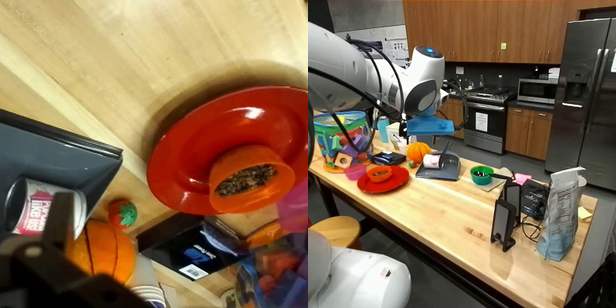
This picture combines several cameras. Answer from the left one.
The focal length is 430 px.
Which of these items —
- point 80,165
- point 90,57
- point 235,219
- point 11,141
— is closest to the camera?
point 90,57

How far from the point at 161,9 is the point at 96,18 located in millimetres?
66

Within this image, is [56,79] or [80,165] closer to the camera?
[56,79]

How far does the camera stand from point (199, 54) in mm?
486

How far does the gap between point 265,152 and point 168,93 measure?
0.169 m

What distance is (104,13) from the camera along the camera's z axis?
426 millimetres

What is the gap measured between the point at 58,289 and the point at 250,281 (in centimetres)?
76.9

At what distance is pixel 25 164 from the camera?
21.67 inches

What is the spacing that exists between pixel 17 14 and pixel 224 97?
0.807 feet

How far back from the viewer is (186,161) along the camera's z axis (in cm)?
60.3

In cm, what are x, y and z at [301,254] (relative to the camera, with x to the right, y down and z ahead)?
(25.0, 17.2, 75.5)

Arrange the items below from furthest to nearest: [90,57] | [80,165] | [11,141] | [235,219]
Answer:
1. [235,219]
2. [80,165]
3. [11,141]
4. [90,57]

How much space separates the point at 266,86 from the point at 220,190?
0.575ft

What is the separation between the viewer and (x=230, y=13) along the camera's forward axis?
45.5 cm

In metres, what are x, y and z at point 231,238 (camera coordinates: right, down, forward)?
(0.141, 0.155, 0.797)

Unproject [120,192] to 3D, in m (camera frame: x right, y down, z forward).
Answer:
(-0.051, 0.059, 0.640)

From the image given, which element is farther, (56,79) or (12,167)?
(12,167)

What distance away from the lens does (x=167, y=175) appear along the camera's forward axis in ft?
1.962

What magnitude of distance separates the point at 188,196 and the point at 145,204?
71 mm

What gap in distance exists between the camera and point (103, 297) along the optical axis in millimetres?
88

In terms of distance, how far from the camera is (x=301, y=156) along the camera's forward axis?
631 millimetres

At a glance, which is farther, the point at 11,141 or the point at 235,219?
the point at 235,219

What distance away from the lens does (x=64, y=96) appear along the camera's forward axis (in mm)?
491
